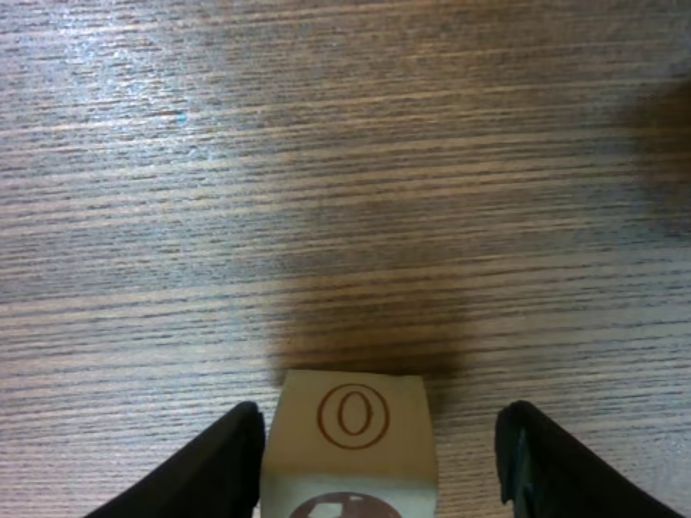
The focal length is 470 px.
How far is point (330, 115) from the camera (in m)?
0.087
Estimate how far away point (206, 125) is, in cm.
8.7
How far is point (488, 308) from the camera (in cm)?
10.2
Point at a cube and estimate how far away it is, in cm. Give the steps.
Pixel: (350, 468)
Edges: (268, 443), (432, 443)
Size in pixels = 432 - 268 = 164 px
True size: about 3.0 cm
Depth = focal length * true size / size in pixels = 470 * 3.0 / 164 = 8.6 cm
